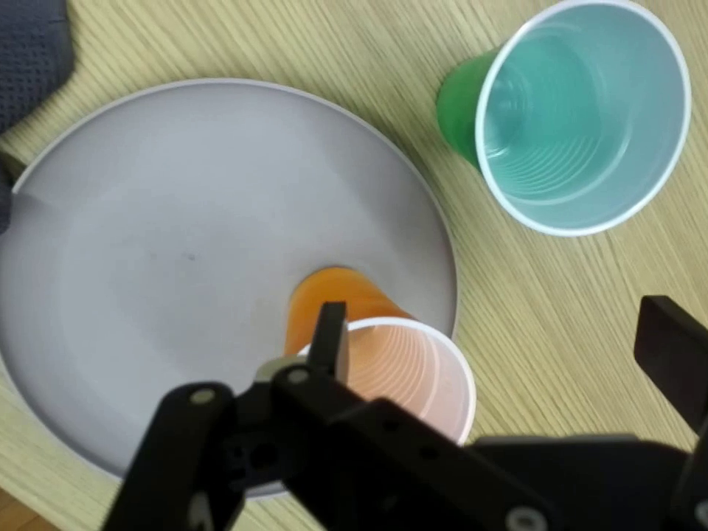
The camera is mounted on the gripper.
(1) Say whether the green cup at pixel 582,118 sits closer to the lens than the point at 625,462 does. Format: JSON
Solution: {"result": false}
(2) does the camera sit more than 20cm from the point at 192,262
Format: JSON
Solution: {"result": true}
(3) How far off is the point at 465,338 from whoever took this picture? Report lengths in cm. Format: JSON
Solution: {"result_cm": 36.5}
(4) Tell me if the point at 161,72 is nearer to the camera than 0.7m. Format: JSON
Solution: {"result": true}
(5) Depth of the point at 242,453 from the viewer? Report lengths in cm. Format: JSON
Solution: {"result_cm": 11.4}
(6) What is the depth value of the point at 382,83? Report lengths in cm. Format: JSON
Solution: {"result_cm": 30.2}
